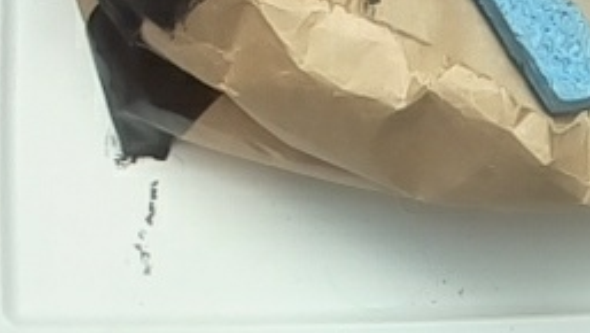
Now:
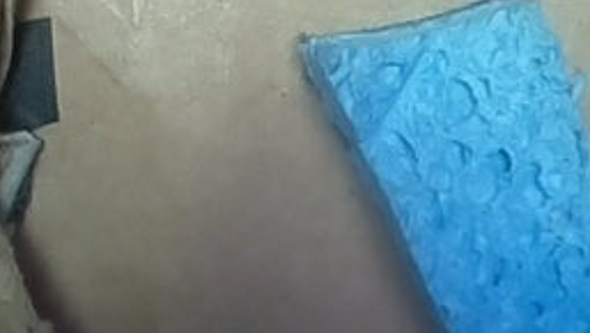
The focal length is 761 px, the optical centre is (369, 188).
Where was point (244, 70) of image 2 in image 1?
out of view
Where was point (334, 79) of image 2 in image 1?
out of view
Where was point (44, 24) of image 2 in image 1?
out of view
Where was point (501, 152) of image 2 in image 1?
out of view
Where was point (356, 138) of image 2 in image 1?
out of view
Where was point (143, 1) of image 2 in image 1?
out of view
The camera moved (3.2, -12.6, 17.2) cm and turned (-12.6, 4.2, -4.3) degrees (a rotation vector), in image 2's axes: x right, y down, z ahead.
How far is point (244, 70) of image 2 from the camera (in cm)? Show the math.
Match in image 1: out of view, so can't triangulate
Estimated depth ≈ 9.8 cm
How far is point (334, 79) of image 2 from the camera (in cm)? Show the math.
Match in image 1: out of view, so can't triangulate
Estimated depth ≈ 8.4 cm
